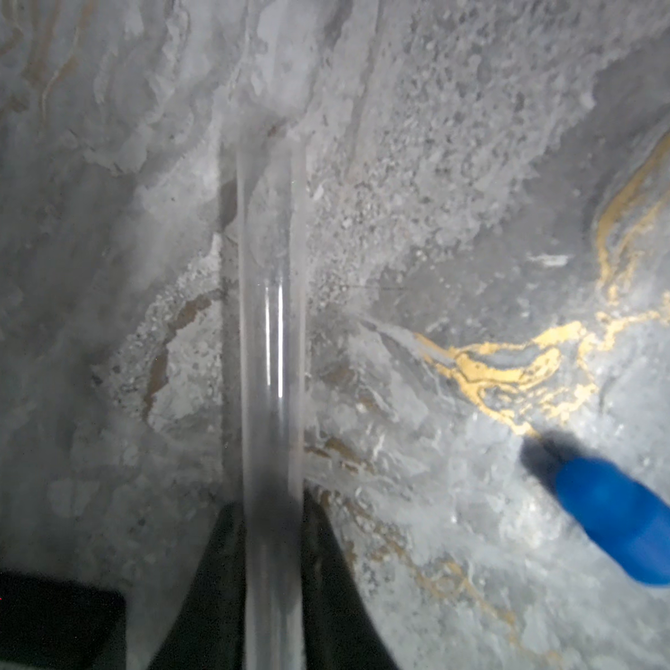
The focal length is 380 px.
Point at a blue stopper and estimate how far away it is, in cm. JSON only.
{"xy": [646, 536], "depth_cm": 7.0}
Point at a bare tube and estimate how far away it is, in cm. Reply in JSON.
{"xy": [271, 163], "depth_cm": 8.0}
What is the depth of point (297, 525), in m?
0.088
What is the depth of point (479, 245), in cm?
7.7
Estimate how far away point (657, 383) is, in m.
0.076
